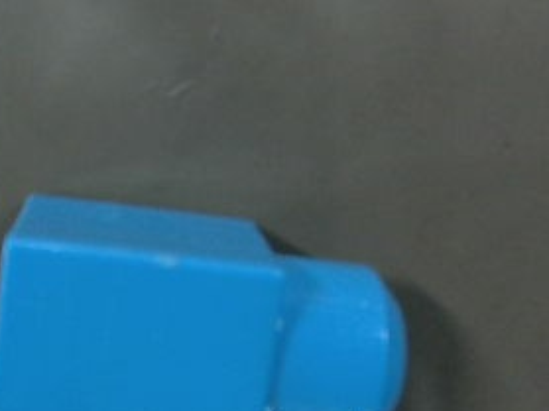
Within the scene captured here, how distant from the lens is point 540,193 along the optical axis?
0.519 ft

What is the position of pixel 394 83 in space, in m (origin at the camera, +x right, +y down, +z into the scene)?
(0.019, -0.020, 0.151)

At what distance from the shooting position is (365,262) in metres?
0.156

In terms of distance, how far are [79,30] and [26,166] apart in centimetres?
2.4

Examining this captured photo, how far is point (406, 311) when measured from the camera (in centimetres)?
15.9

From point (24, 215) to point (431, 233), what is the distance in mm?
68

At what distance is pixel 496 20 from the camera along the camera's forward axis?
0.496ft

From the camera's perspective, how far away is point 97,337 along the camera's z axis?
0.384 ft

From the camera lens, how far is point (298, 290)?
12.8 centimetres

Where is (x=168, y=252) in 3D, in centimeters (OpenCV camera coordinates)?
(-1.4, 0.6, 11.8)

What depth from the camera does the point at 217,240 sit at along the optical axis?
0.131 metres

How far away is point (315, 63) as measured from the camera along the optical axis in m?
0.148

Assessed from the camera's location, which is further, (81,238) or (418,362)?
(418,362)

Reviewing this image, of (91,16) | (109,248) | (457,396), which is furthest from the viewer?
(457,396)

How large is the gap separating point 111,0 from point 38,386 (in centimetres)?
6.1

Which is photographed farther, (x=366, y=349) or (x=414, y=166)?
(x=414, y=166)

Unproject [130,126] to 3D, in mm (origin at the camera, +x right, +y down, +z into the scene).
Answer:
(-23, -13, 145)

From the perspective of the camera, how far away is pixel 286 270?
0.424 ft

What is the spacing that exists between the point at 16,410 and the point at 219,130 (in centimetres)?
5.5

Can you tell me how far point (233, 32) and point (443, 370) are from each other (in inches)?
2.66

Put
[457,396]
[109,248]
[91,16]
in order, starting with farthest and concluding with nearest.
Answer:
[457,396] > [91,16] > [109,248]

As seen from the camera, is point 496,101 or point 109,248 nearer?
point 109,248
